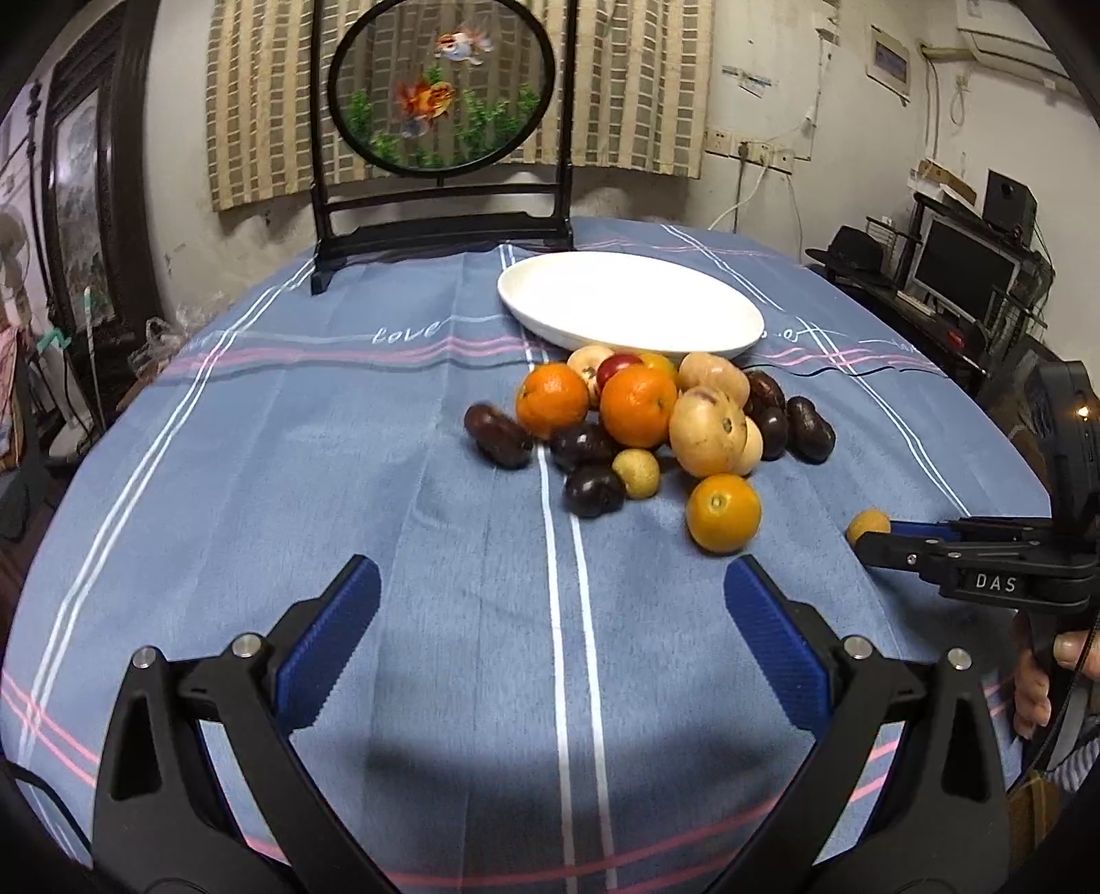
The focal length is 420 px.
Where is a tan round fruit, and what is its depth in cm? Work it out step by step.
Pixel: (639, 470)
Opposite edges: (626, 450), (652, 495)
Apparent span = √((652 - 626)² + (495 - 450)²) = 52 px
True span ≈ 2.8 cm
Depth = focal length · true span / apparent span = 420 · 2.8 / 52 = 22.6 cm
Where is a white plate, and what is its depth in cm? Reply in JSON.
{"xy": [578, 299], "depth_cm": 41.7}
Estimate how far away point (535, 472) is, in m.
0.23
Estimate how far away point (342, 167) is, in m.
0.85
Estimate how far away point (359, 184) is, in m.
0.95
